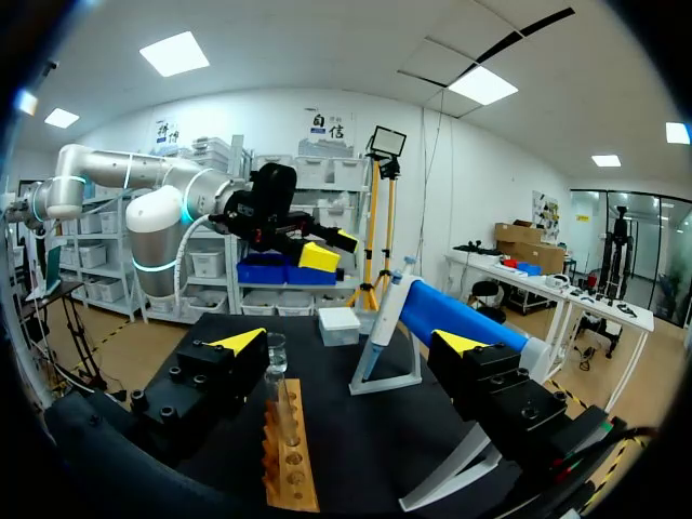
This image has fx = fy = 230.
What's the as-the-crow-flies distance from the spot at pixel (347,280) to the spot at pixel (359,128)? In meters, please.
1.682 m

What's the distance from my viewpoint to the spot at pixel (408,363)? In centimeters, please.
52.7 cm

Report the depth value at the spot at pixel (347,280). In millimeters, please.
2038 mm

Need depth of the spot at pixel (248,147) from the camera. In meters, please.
2.095 m

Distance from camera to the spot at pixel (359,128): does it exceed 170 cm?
yes

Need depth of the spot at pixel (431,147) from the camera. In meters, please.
2.522 m

